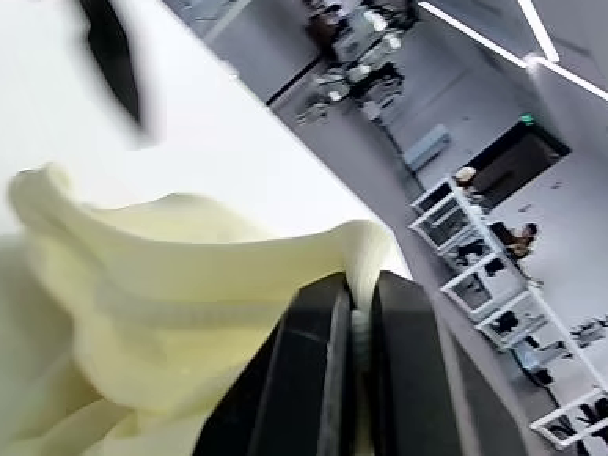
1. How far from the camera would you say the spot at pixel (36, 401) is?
7.7 inches
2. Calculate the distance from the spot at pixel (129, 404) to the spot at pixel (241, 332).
2.8 inches
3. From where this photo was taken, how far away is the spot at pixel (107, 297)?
7.6 inches
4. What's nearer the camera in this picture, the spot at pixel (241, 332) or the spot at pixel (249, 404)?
the spot at pixel (249, 404)
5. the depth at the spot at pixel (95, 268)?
7.9 inches
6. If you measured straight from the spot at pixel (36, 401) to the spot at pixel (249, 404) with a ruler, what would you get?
6.6 inches
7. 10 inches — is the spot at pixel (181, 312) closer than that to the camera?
yes
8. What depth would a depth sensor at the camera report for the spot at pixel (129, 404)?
7.2 inches
